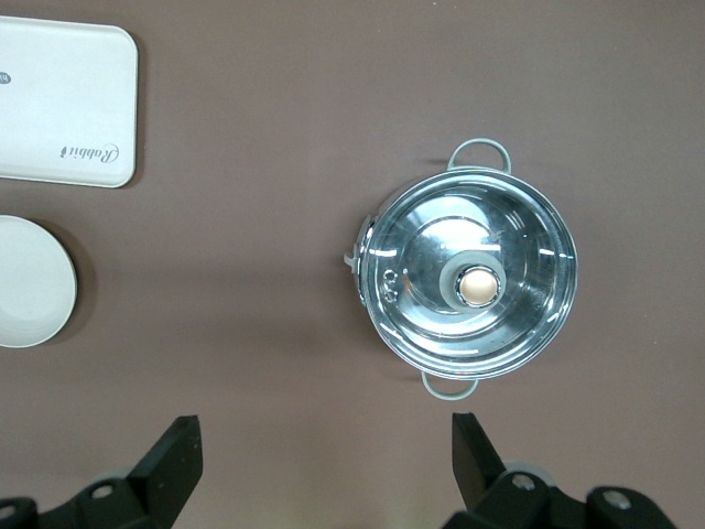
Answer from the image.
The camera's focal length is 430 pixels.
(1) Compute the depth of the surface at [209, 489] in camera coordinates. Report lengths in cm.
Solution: 67.2 cm
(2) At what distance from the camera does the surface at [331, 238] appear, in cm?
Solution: 61.4 cm
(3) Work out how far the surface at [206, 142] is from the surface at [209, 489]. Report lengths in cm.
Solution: 53.6 cm
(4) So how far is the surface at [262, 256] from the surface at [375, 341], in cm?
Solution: 20.6 cm
